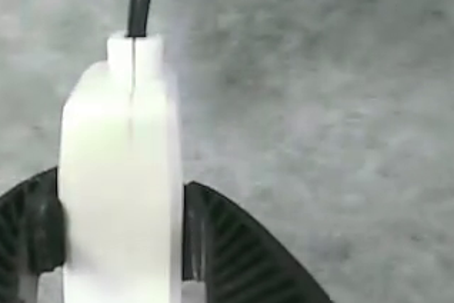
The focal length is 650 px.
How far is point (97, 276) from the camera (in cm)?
12.7
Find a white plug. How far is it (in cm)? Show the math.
Location: (120, 162)
Edges: (59, 195), (183, 195)
Apparent size = 183 - 59 = 124 px
Real size ~ 2.4 cm
Distance = focal length * real size / apparent size = 650 * 2.4 / 124 = 12.6 cm
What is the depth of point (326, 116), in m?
0.180
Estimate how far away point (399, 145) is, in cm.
18.3
